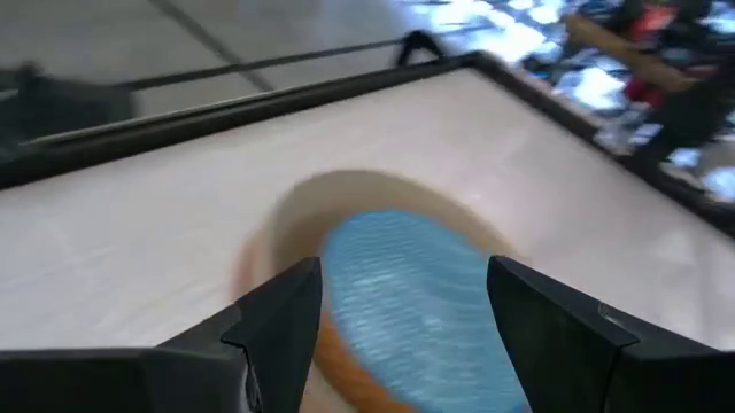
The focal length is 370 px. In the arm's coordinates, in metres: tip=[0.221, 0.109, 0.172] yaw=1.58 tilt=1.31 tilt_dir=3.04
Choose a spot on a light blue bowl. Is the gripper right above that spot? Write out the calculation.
Light blue bowl: pixel (404, 267)
Going straight down, the gripper lands at: (342, 378)
Error right in the picture ≈ 0.027 m
Error up in the picture ≈ 0.059 m
Picture right, in the arm's axes = (cos(yaw), sin(yaw)) = (cos(1.58), sin(1.58)) = (-0.009, 1.000)
Picture up, in the arm's axes = (-sin(yaw), cos(yaw)) = (-1.000, -0.009)
Move = error right × picture right + error up × picture up = 0.027 × (-0.009, 1.000) + 0.059 × (-1.000, -0.009) = (-0.059, 0.026) m
Target = tip + move = (0.221, 0.109) + (-0.059, 0.026) = (0.162, 0.135) m
Length of the move = √((-0.059)² + 0.026²) = 0.064 m
Lined up (within 0.02 m)? 0.064 ≥ 0.02, so no
